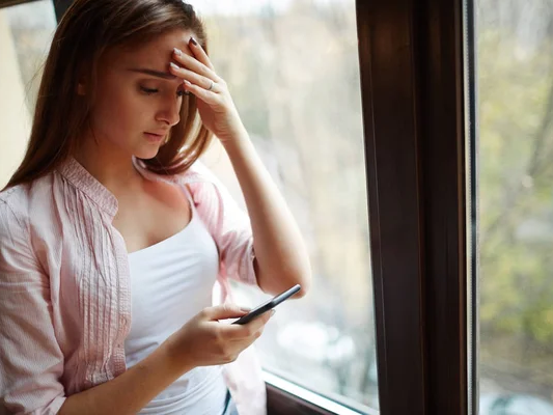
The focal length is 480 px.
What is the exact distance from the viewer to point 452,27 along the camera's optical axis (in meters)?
0.66

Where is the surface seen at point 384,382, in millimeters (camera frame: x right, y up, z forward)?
(195, -316, 872)

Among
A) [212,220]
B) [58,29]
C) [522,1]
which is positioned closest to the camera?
[522,1]

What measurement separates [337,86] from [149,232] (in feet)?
1.39

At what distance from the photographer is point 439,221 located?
729 mm

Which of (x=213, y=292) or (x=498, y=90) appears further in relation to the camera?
(x=213, y=292)

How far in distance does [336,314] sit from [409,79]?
527 millimetres

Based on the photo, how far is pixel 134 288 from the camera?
2.55 ft

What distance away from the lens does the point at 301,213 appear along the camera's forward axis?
1026 mm

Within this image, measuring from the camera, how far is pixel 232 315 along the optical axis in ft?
2.45

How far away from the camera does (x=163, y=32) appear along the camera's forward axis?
75 cm

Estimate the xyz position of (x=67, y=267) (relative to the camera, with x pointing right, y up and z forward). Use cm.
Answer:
(-31, -9, 73)

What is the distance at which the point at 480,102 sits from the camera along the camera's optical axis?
70 cm

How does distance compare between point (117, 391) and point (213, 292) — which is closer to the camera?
point (117, 391)

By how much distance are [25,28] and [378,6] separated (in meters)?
1.19

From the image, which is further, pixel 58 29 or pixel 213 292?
pixel 213 292

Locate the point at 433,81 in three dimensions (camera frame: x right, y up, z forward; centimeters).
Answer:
(23, 18, 69)

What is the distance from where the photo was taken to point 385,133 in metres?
0.74

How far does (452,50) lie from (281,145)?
1.41 ft

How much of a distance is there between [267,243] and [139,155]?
0.26m

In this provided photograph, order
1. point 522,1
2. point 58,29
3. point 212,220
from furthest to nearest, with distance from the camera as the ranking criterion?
point 212,220
point 58,29
point 522,1

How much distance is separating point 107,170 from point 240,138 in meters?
0.23

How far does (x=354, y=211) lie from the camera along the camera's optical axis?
91cm
